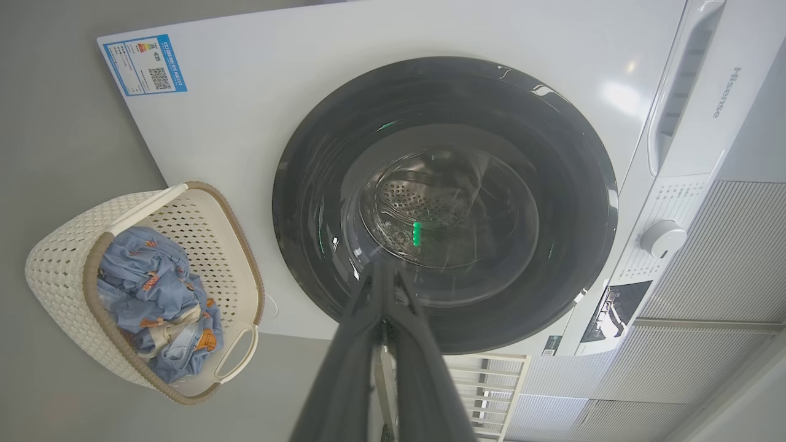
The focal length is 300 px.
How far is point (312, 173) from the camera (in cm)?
39.4
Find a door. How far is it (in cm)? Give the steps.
Pixel: (306, 183)
Edges: (284, 151), (609, 251)
Apparent span = √((609 - 284)² + (251 - 151)²) = 340 px
Real span ≈ 44.1 cm
Distance from the camera = focal length · real span / apparent span = 300 · 44.1 / 340 = 38.9 cm
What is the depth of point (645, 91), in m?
0.315
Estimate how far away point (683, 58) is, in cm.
29.3
